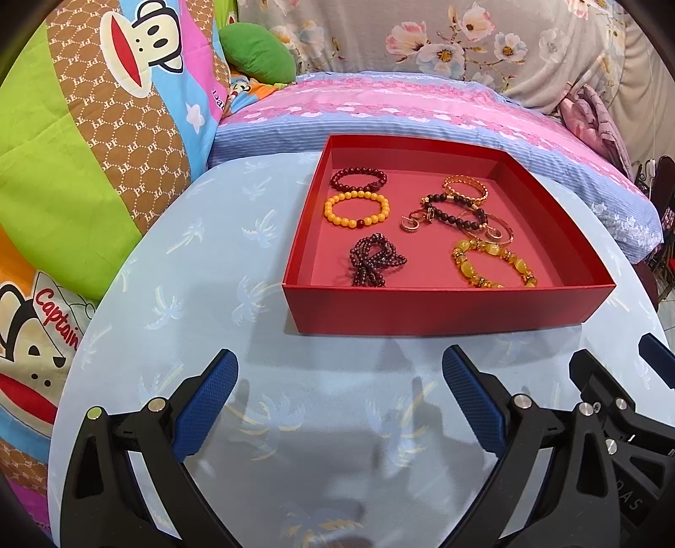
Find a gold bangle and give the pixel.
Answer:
[464,187]

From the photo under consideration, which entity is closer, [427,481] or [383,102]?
[427,481]

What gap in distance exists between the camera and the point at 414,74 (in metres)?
0.830

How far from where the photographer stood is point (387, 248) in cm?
19.8

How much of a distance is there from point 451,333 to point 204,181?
1.215 feet

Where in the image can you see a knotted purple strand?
(373, 261)

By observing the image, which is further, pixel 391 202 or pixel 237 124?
pixel 237 124

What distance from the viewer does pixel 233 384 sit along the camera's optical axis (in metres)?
0.106

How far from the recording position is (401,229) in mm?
229

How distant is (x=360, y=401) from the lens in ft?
0.436

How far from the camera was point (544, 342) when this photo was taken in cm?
14.2

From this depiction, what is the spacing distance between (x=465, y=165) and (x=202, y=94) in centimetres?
46.0

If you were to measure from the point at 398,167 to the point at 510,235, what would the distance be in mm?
162

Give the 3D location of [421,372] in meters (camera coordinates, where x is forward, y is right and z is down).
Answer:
(0.142, 0.050, 0.059)

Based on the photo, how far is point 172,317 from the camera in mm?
174

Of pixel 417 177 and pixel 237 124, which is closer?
pixel 417 177

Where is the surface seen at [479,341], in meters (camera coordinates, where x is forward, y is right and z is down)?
(0.150, 0.094, 0.045)

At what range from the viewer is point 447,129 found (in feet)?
1.195

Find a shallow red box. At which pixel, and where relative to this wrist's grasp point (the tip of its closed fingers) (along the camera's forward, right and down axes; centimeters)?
(438, 305), offset (-0.3, 5.3, -1.8)

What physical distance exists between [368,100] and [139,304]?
0.584 m
